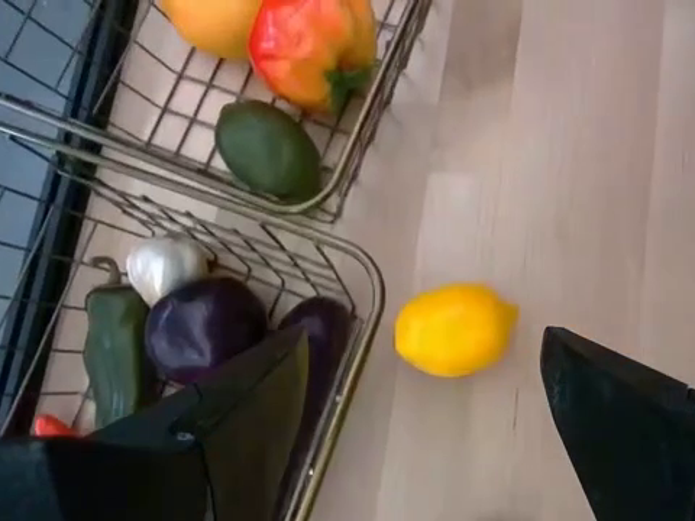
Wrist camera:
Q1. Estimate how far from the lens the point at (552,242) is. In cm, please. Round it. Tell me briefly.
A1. Approximately 29 cm.

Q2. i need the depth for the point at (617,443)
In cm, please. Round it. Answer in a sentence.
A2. Its depth is about 7 cm.

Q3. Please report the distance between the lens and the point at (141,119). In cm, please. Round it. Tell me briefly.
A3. Around 36 cm.

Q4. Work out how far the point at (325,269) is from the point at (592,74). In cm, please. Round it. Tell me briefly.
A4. Roughly 22 cm.

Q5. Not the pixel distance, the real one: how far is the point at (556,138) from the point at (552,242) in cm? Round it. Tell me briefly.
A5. approx 7 cm

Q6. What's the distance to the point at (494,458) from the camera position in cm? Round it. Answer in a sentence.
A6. The depth is 27 cm.

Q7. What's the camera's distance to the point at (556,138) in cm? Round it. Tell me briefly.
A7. About 30 cm from the camera.

